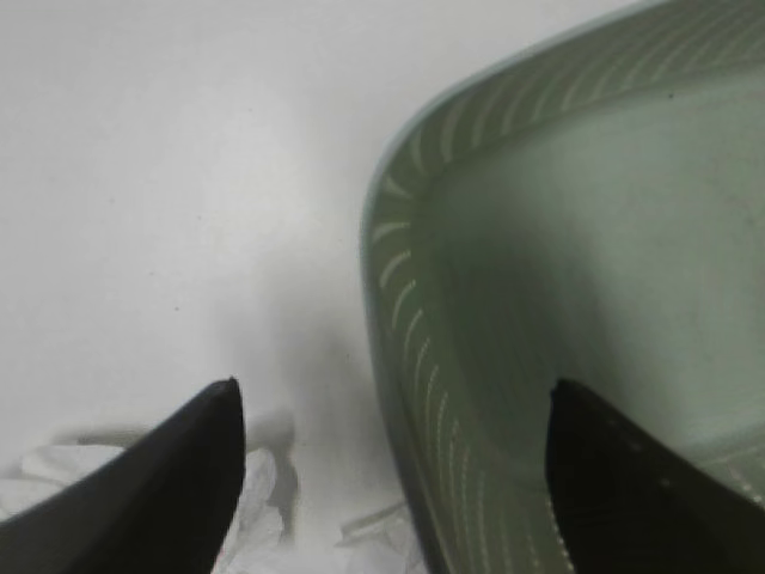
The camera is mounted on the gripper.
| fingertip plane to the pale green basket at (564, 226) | 78mm. |
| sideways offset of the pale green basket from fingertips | 54mm right. |
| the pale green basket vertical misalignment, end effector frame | 20mm up. |
